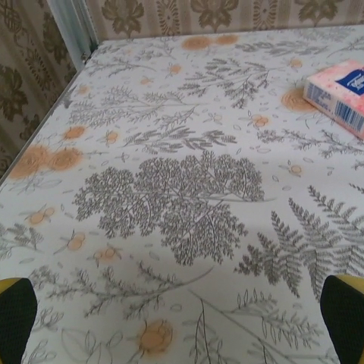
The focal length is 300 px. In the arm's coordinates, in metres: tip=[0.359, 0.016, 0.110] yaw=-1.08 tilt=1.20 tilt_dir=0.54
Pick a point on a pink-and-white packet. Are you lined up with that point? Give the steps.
Pink-and-white packet: at (356, 95)
Where the gripper would land, going straight down: (200, 359)
Offset right in the image ~ 0.144 m
Offset up in the image ~ 0.176 m
Image right, in the arm's axes = (cos(yaw), sin(yaw)) = (cos(-1.08), sin(-1.08)) = (0.471, -0.882)
Image up, in the arm's axes = (-sin(yaw), cos(yaw)) = (0.882, 0.471)
Move = offset right * image right + offset up * image up = 0.144 * (0.471, -0.882) + 0.176 * (0.882, 0.471) = (0.223, -0.044) m
New position = tip + move = (0.359, 0.016) + (0.223, -0.044) = (0.582, -0.028) m
Length of the move = sqrt(0.223**2 + (-0.044)**2) = 0.227 m
Lined up (within 0.02 m)? 0.227 >= 0.02, so no
